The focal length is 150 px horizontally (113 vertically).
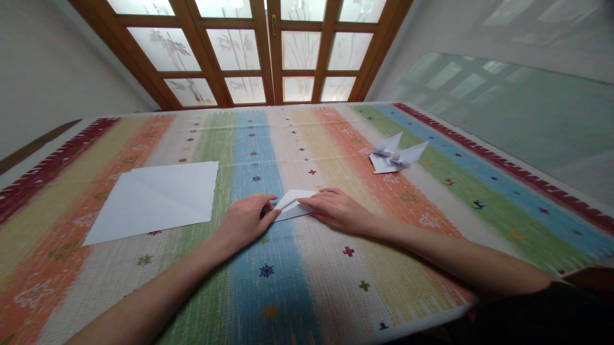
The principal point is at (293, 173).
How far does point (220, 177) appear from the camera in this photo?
1.238ft

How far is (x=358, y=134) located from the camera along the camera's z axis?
21.06 inches

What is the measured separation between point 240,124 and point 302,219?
1.632ft

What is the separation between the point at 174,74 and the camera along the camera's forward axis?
147.5 cm

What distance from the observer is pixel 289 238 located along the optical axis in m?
0.280

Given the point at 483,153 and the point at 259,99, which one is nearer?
the point at 483,153

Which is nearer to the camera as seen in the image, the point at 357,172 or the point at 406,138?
the point at 357,172

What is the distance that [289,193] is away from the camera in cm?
34.9

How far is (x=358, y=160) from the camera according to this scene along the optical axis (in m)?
0.436

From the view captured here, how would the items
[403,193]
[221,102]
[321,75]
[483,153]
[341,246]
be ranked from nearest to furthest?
[341,246]
[403,193]
[483,153]
[321,75]
[221,102]

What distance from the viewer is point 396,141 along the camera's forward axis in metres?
0.416

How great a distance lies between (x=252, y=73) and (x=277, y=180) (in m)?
1.940

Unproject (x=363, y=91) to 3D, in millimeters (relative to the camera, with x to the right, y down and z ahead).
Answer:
(883, -1375, 1880)

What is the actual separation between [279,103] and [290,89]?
0.869ft

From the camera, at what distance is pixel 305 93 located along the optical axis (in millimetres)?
1925

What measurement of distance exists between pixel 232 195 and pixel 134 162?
329 millimetres

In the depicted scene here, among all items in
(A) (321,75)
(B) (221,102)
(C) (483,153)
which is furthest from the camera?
(B) (221,102)

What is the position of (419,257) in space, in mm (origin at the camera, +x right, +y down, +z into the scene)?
(224, 200, 266)

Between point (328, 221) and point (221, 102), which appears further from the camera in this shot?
point (221, 102)

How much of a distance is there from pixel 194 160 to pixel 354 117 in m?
0.627

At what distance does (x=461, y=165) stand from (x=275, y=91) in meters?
2.042

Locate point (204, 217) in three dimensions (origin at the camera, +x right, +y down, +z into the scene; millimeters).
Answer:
(-181, 119, 300)

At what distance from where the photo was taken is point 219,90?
171.2 cm
